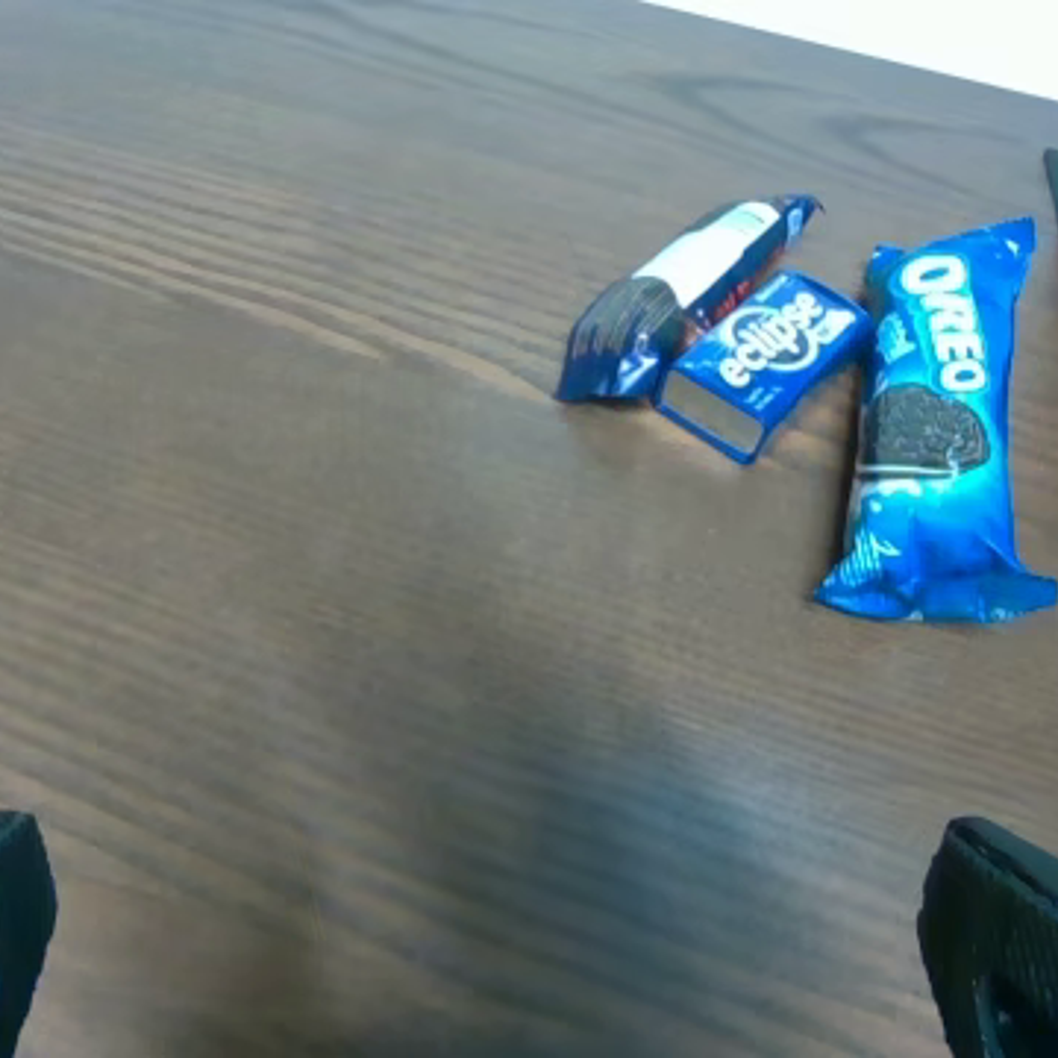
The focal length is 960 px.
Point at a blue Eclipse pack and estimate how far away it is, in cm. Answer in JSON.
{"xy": [797, 327], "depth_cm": 31.7}
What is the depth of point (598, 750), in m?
0.24
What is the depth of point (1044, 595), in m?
0.26
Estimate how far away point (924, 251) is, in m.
0.33
